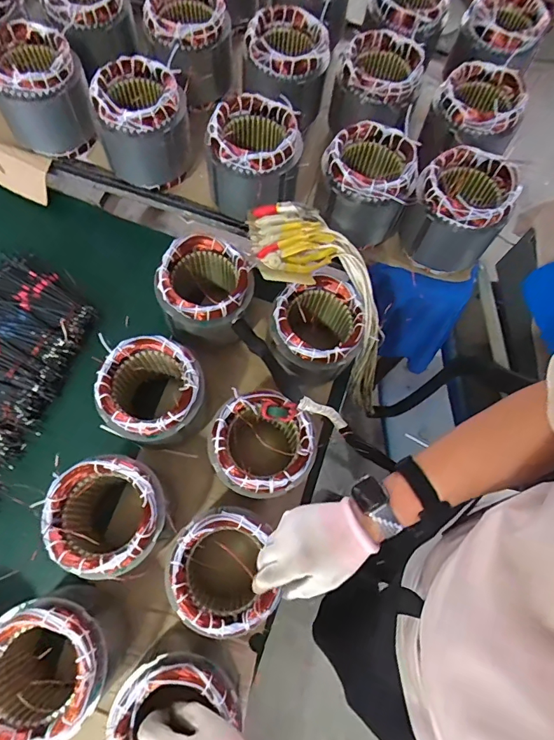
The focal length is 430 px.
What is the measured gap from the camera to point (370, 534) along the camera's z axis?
48.4 cm

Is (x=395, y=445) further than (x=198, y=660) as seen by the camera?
Yes

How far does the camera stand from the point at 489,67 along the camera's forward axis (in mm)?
783

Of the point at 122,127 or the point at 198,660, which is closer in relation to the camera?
the point at 198,660

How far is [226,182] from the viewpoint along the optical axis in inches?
27.77

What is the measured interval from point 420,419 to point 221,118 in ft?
3.490

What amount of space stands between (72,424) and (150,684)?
42.3 cm

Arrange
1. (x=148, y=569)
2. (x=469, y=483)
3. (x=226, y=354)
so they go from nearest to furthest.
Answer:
(x=469, y=483)
(x=148, y=569)
(x=226, y=354)

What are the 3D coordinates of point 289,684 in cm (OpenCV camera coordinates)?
(4.1, 102.1, 139.1)

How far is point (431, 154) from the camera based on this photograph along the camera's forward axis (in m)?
0.844

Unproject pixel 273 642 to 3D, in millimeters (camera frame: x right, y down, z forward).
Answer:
(-11, 901, 1420)

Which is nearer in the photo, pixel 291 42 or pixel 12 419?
pixel 12 419

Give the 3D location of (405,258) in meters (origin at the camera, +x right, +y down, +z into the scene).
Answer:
(0.233, -0.202, 0.782)

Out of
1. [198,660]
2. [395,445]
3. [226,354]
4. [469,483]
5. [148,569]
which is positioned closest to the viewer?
[469,483]

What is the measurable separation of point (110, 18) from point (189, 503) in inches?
35.35

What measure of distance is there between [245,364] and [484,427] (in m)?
0.436

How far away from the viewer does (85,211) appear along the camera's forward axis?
863 millimetres

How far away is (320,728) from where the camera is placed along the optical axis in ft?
4.467

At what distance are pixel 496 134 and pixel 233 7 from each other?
0.629 m

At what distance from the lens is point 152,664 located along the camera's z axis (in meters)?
0.526

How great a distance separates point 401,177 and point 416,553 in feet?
1.835

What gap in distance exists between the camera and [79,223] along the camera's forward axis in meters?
0.846

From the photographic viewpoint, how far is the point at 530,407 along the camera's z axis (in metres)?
0.455
